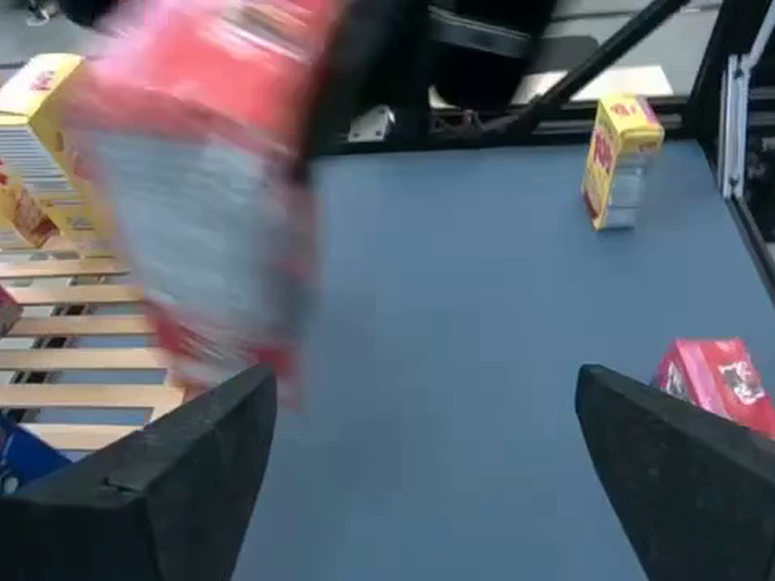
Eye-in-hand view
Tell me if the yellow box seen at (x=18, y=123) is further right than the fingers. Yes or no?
No
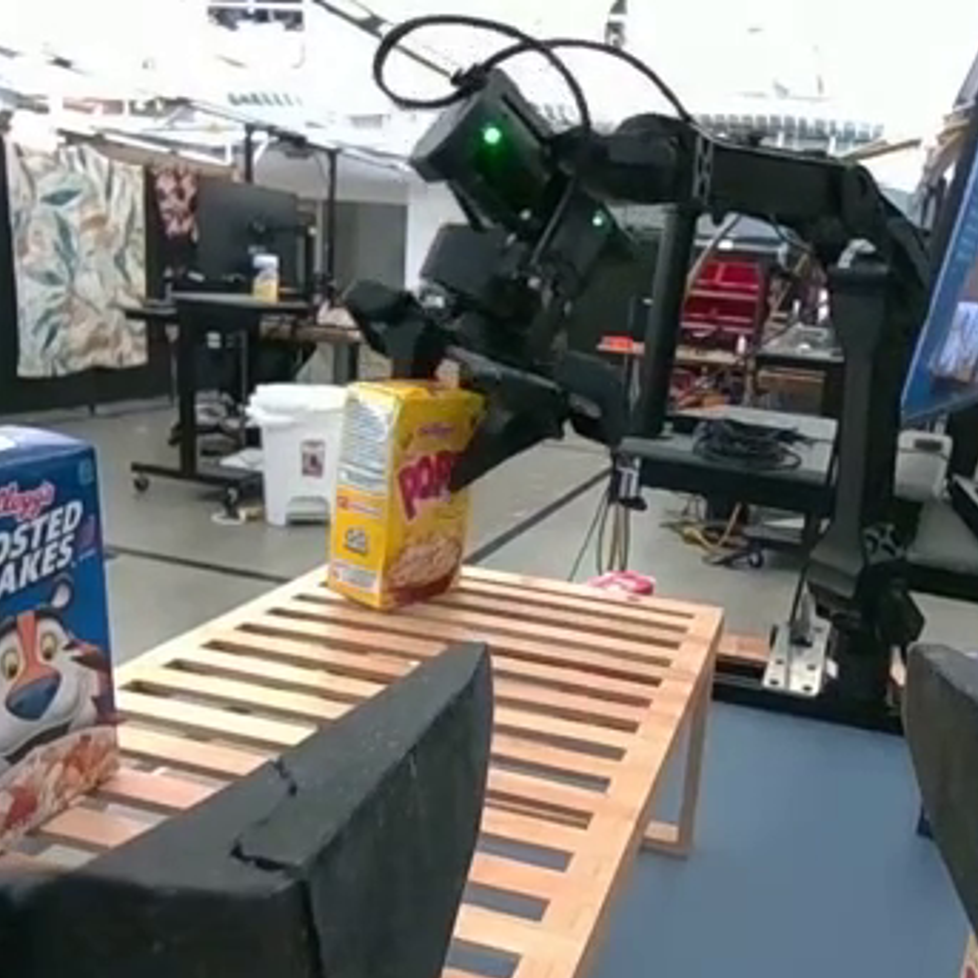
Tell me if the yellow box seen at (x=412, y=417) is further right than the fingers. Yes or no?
No
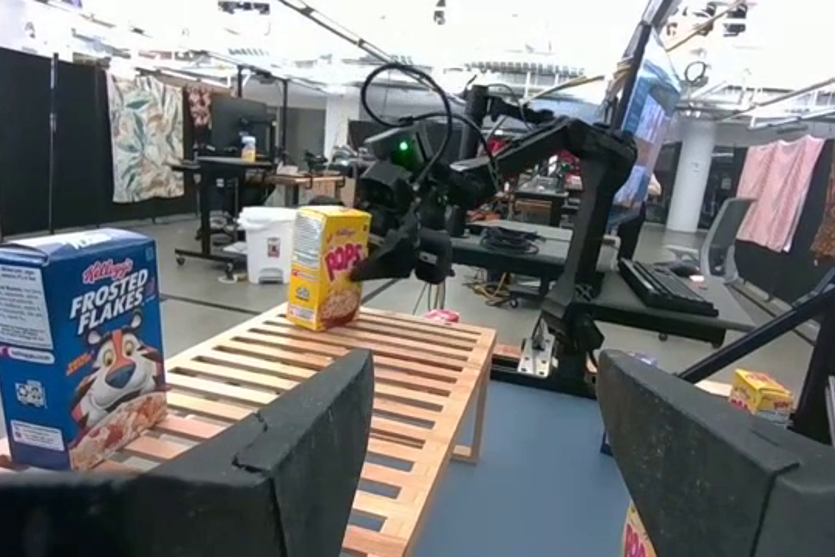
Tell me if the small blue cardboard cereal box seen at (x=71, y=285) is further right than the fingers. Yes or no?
No
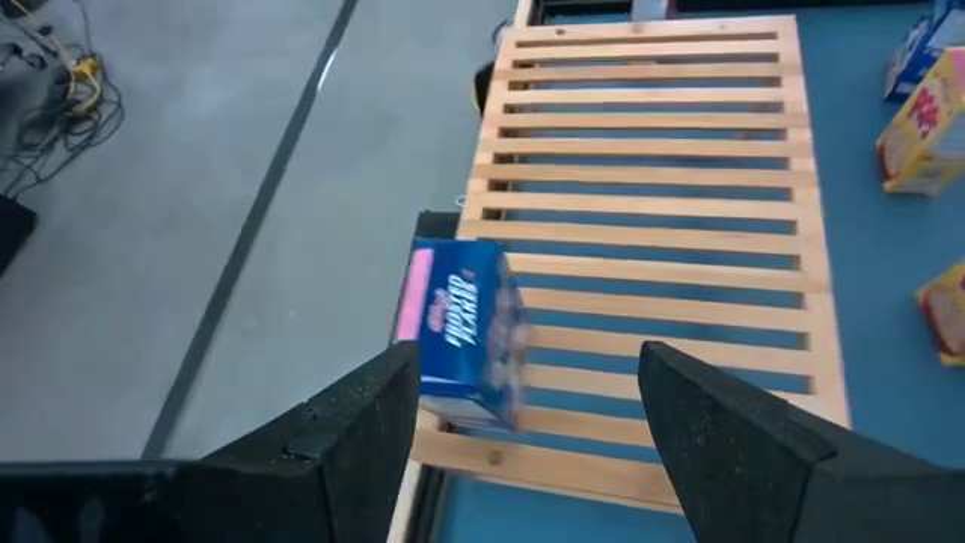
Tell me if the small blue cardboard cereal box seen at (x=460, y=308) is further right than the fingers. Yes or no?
No
